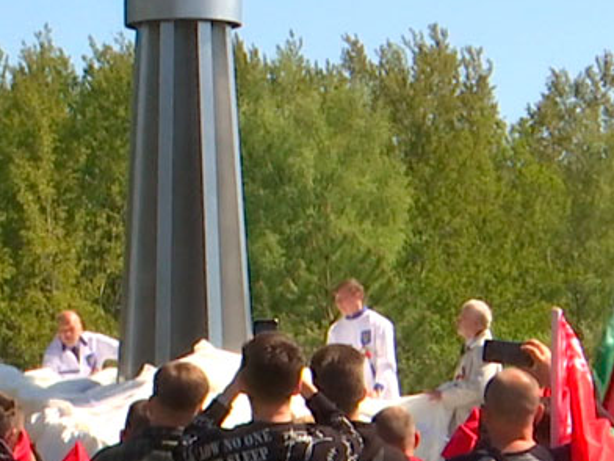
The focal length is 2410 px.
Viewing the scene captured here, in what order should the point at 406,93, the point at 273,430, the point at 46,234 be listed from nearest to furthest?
1. the point at 273,430
2. the point at 46,234
3. the point at 406,93

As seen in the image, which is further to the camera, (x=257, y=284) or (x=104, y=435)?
(x=257, y=284)

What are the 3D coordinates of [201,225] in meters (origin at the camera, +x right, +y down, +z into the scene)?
(-0.93, -0.05, 21.25)

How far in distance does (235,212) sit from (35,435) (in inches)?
137

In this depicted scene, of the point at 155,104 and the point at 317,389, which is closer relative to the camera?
the point at 317,389

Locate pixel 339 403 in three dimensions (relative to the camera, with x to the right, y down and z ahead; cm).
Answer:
(10, 52, 731)

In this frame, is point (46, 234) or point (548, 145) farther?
point (548, 145)

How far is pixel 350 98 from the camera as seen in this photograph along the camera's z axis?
4641 centimetres

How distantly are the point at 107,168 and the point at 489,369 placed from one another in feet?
105

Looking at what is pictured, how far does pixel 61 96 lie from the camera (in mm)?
50677

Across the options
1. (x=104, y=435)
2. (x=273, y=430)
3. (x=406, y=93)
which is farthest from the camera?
(x=406, y=93)

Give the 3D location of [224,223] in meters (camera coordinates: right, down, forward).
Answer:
(-0.73, -0.06, 21.35)

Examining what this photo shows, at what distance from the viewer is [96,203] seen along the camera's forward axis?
46.2m

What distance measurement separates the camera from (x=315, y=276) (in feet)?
142

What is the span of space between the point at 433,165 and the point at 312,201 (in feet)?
13.9

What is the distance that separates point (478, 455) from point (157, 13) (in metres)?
14.0

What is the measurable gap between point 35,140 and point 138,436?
4081 centimetres

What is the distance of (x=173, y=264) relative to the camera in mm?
21220

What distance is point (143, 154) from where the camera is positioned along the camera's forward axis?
2138 cm

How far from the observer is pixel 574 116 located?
50.5m

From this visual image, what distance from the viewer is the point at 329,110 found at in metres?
46.0

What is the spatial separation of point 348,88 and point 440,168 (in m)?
2.38

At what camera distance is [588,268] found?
155 feet
